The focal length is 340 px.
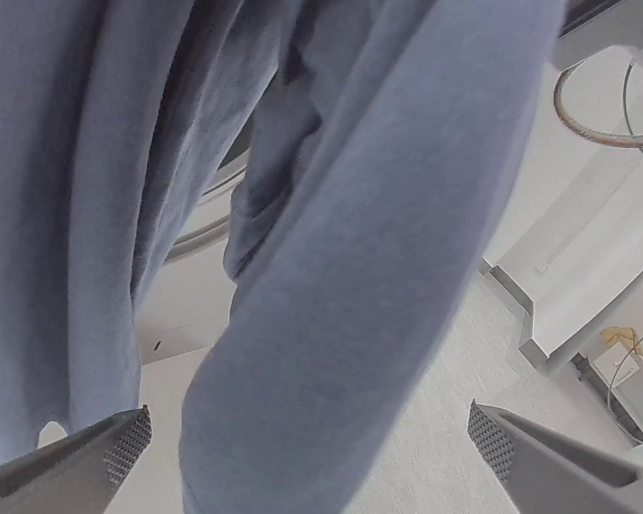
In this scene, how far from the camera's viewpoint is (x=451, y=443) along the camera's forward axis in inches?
30.75

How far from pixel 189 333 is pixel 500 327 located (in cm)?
168.6

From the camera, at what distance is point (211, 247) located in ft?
1.19

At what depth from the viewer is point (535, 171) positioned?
2080 mm

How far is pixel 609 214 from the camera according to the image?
192.6 cm

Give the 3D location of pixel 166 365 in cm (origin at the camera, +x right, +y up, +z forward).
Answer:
(-25.0, -18.0, 50.9)

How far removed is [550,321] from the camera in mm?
1598

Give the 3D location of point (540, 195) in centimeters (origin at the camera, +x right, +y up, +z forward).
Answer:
(152.1, 41.3, 211.4)

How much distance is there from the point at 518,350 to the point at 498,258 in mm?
908

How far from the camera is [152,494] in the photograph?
0.36 m

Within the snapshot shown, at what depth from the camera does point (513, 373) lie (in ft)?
4.47

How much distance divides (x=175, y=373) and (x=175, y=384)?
2.0 centimetres

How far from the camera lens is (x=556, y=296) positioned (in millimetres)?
2220

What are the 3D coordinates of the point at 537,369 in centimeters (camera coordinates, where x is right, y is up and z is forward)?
(115.1, -60.6, 160.6)

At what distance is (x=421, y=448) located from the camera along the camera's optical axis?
0.71 metres

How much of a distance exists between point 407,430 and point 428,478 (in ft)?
0.39
